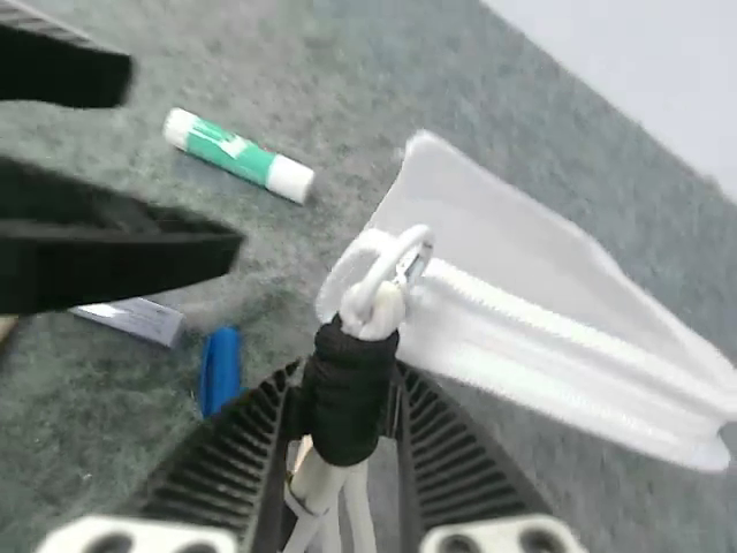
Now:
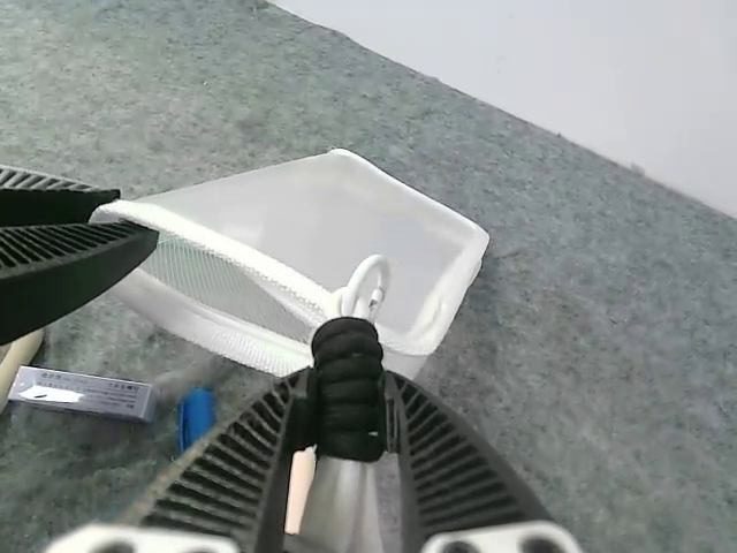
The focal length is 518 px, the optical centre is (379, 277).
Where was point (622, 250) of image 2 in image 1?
[679, 267]
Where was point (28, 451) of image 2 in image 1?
[47, 353]
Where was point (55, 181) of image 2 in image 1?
moved
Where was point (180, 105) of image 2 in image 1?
[249, 7]
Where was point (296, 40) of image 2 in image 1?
out of view
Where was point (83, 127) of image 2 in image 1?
[143, 12]
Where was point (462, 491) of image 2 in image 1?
on the gripper
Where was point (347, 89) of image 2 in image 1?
[428, 25]
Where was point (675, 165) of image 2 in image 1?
out of view
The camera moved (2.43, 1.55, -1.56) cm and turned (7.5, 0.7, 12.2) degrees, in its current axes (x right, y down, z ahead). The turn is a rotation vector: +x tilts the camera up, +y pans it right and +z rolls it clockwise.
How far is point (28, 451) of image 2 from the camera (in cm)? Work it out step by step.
Match in image 1: (47, 353)
Lens distortion: small
Without the rotation = (47, 353) rotated by (-7.5, -0.7, -12.2) degrees = (57, 498)
Parallax in y = 498 - 451 = 47 px
Pixels from centre = 498 - 277 = 221 px
Depth = (focal length · move down - pixels from centre · move ahead) / parallax = (518 · 1.55 - 221 · (-1.56)) / 47 = (802.9 - (-344.76)) / 47 = 1147.66 / 47 = 24.4 cm
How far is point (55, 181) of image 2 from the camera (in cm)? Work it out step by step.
Match in image 1: it moved, so can't triangulate
Estimated depth ≈ 18.1 cm
